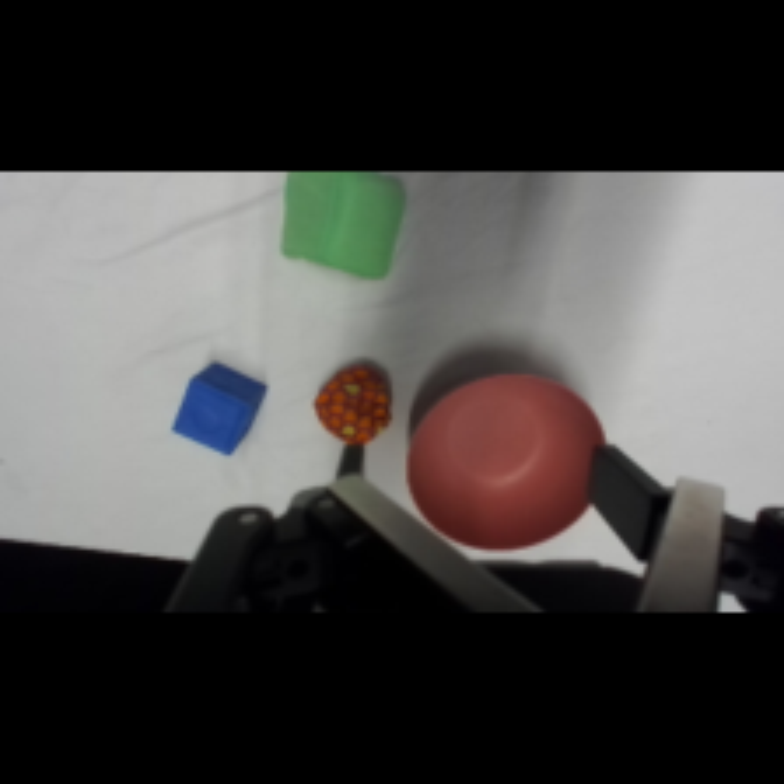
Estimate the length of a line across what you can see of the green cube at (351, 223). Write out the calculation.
Real span ≈ 9.3 cm
Endpoints: (286, 219), (398, 227)
Span in pixels = √((398 − 286)² + (227 − 219)²) = 112 px
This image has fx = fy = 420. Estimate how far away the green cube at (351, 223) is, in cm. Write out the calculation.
Depth = focal length × real span ÷ span in pixels = 420 × 9.3 ÷ 112 = 34.9 cm
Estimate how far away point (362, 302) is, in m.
0.392
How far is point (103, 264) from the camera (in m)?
0.382
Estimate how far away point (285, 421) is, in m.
0.431
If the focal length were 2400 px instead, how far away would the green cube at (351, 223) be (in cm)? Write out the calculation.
Depth = focal length × real span ÷ span in pixels = 2400 × 9.3 ÷ 112 = 199.3 cm
